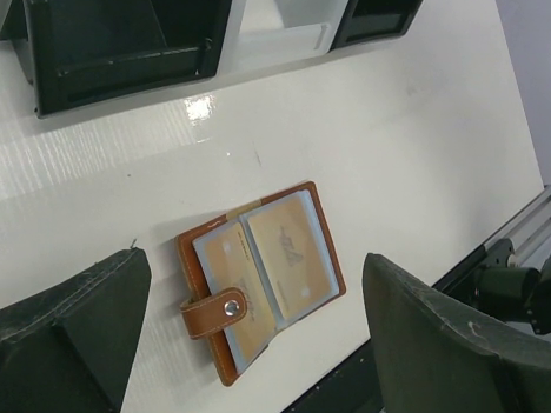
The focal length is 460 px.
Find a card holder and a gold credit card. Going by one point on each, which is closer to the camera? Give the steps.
Card holder: at (210, 314), depth: about 27.4 cm
Gold credit card: at (283, 233), depth: about 36.1 cm
Compare the depths: 27.4 < 36.1
Closer: card holder
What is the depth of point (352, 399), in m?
0.404
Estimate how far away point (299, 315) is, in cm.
36.6
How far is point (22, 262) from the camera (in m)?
0.257
